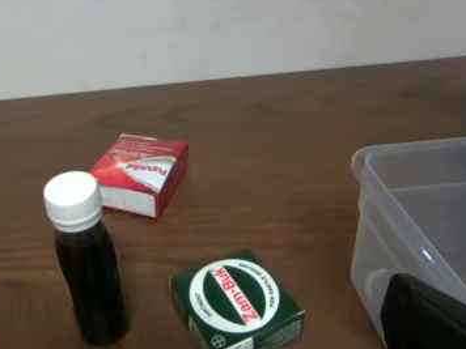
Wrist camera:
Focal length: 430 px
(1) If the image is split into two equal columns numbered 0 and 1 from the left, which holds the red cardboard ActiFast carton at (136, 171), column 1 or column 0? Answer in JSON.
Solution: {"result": "column 0"}
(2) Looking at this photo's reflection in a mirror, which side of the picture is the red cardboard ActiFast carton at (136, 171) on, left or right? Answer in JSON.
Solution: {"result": "right"}
